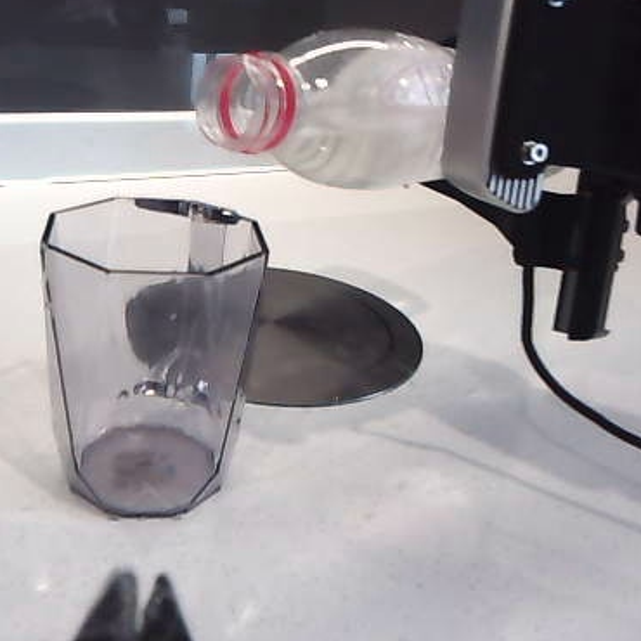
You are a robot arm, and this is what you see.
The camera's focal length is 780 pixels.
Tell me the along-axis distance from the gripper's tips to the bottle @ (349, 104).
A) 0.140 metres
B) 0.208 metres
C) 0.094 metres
B
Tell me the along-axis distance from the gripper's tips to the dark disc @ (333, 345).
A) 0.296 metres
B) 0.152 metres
A
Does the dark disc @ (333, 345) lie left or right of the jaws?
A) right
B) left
A
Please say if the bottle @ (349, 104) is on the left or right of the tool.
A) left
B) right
B
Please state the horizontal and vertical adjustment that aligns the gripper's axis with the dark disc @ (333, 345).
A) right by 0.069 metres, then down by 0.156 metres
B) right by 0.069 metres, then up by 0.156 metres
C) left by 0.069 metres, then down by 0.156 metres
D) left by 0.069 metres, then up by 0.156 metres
A
